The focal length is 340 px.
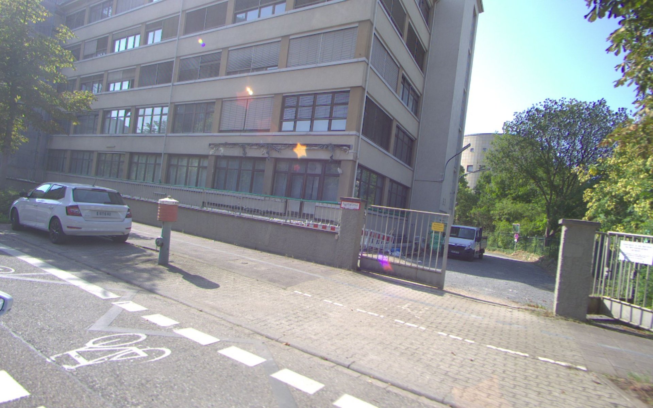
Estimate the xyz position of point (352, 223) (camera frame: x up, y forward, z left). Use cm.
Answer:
(-26, 914, -66)

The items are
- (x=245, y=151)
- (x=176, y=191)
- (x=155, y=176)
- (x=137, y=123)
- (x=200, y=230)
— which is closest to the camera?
(x=200, y=230)

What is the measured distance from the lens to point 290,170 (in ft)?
72.2

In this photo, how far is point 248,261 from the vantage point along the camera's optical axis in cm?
884

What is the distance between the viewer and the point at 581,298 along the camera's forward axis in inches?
260

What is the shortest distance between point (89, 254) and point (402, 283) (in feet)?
24.3

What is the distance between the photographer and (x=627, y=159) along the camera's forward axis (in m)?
9.24

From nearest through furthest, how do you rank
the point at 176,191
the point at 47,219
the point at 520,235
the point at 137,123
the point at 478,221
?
the point at 47,219 < the point at 176,191 < the point at 137,123 < the point at 520,235 < the point at 478,221

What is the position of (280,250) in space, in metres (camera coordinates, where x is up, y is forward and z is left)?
(-1.12, 10.43, 1.49)

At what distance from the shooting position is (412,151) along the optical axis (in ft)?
97.6

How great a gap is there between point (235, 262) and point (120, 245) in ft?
11.0

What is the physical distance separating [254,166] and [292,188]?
11.6 feet

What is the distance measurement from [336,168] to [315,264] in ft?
39.1

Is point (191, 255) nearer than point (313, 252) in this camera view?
Yes

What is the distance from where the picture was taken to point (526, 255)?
3312 centimetres

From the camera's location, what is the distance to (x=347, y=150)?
1960 centimetres

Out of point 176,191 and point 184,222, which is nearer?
point 184,222

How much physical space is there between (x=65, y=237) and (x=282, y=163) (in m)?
15.4

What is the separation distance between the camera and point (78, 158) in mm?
37039

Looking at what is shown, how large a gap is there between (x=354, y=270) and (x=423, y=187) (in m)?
21.8

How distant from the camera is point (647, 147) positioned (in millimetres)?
5536

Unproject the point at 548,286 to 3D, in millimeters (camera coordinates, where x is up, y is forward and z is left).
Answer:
(-2919, 13851, -9116)

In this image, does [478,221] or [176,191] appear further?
[478,221]
